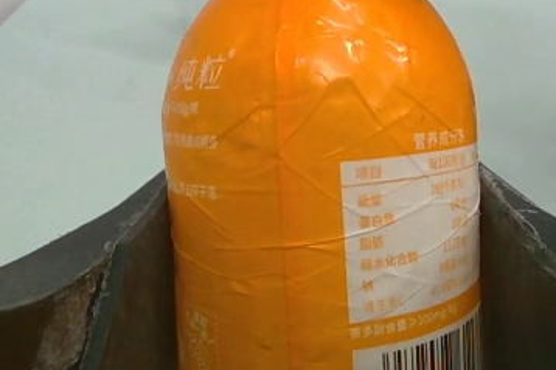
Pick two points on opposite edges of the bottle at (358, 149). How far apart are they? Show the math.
True size ≈ 5.7 cm
Edges: (166, 158), (475, 144)
Apparent size = √((475 − 166)² + (158 − 144)²) = 309 px
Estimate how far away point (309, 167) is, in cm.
9.6
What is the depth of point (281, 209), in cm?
9.7
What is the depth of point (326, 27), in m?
0.10
